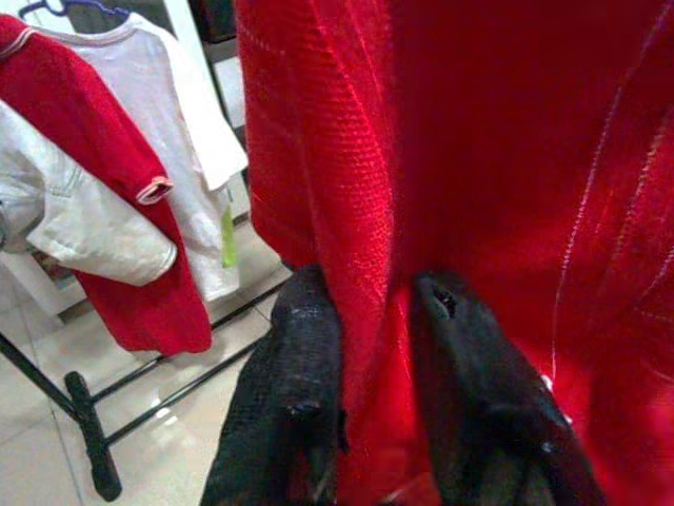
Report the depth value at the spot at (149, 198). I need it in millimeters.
Roughly 632mm from the viewpoint.
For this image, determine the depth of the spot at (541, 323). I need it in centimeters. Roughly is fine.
Depth: 10cm.
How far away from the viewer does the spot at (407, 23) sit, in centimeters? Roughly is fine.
That's 7cm.
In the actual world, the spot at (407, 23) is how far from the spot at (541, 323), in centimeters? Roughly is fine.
approx 7cm
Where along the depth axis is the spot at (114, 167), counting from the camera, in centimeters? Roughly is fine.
Roughly 59cm.
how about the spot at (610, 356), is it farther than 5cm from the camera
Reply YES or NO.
YES.
